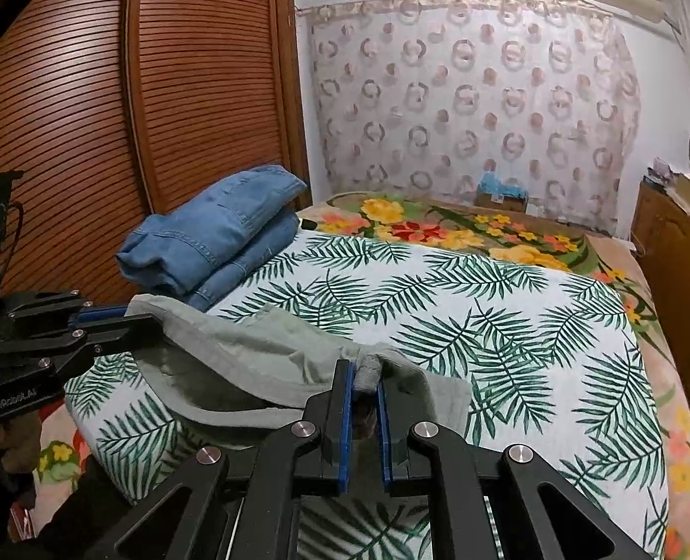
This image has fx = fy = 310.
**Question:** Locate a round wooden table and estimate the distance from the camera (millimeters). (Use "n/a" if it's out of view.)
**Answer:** n/a

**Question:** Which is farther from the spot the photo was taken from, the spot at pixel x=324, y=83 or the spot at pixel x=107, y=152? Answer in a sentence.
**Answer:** It would be the spot at pixel x=324, y=83.

